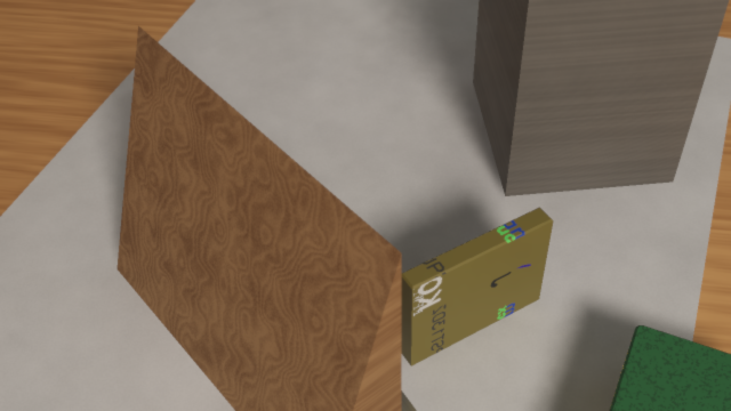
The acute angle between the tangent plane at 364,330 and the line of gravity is 19°.
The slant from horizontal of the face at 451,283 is 90°.
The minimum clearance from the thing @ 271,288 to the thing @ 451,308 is 3 cm.
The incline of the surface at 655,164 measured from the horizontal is 90°.
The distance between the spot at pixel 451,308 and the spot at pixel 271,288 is 8 cm.
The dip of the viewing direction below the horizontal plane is 46°.
